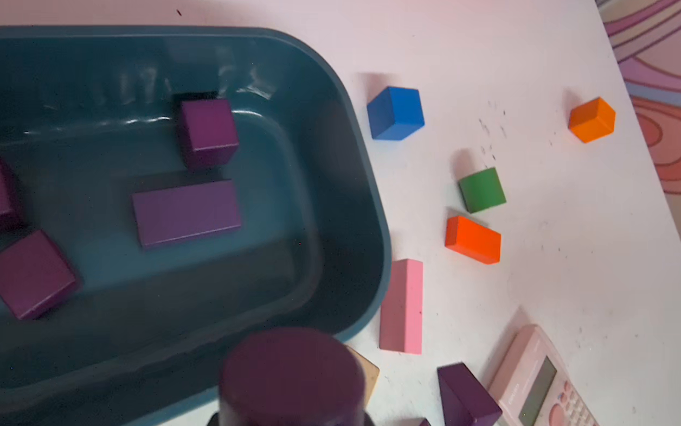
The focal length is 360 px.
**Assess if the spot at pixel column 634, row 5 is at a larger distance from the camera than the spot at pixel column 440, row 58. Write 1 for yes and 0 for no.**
1

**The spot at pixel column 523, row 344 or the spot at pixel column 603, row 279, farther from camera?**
The spot at pixel column 603, row 279

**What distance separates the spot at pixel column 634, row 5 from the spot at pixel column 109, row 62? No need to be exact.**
~28 inches

